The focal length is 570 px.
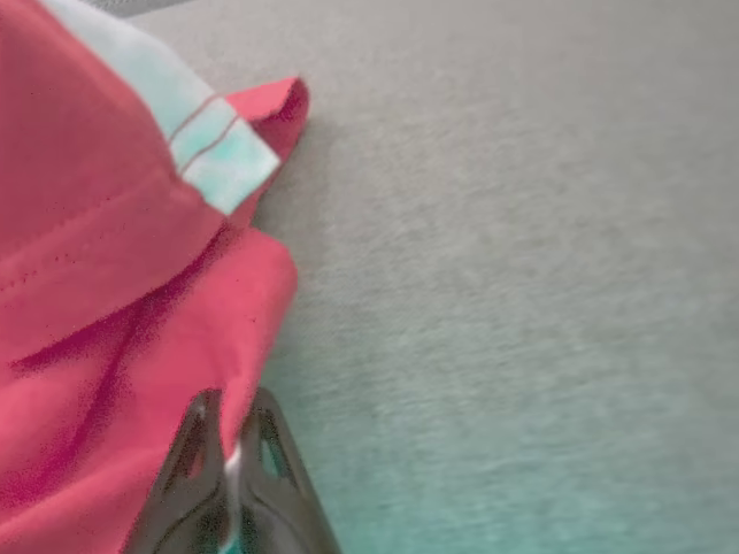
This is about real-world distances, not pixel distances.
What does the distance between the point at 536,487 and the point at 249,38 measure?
201 millimetres

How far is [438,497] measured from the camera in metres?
0.099

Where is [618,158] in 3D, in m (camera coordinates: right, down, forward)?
(0.060, -0.028, 0.164)

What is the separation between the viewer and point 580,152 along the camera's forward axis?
16.6 cm

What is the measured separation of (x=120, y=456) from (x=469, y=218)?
0.323 ft

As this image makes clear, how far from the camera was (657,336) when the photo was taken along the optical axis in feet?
0.409

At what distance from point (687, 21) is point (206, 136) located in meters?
0.180

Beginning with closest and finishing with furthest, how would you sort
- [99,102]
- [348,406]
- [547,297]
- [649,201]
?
[99,102] → [348,406] → [547,297] → [649,201]

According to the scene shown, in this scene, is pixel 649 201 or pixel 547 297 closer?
pixel 547 297

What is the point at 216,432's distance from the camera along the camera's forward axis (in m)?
0.080

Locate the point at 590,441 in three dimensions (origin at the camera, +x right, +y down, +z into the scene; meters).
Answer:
(0.038, 0.029, 0.108)

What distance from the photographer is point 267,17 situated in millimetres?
252

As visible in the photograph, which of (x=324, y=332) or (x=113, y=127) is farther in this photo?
(x=324, y=332)

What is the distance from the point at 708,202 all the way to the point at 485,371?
0.072m

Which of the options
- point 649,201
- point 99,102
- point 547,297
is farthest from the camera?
point 649,201

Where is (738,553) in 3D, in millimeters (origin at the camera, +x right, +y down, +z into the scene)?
(57, 43, 97)

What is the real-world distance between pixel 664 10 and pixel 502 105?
0.082 m

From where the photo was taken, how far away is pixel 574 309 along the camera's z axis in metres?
0.129

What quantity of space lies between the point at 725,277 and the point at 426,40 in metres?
0.128

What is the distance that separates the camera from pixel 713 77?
19.2 cm

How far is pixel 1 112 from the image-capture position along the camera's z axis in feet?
0.266

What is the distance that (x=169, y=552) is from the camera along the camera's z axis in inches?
2.36

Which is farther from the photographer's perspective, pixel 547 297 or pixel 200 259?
pixel 547 297
